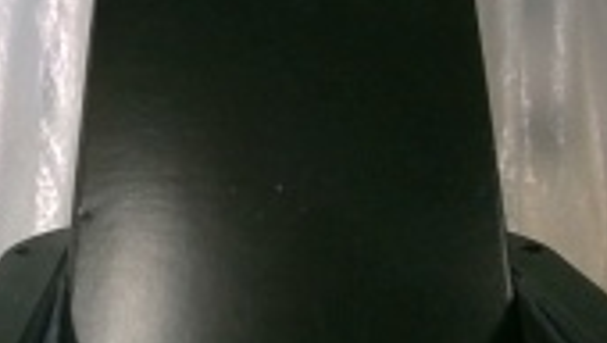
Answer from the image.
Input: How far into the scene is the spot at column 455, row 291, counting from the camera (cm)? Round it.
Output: 9 centimetres
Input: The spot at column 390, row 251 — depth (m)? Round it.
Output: 0.09 metres
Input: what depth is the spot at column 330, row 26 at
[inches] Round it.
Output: 4 inches
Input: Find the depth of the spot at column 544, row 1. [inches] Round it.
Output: 9 inches
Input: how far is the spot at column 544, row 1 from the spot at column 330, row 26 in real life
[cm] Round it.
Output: 12 centimetres
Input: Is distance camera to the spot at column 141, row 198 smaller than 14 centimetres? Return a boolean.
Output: true
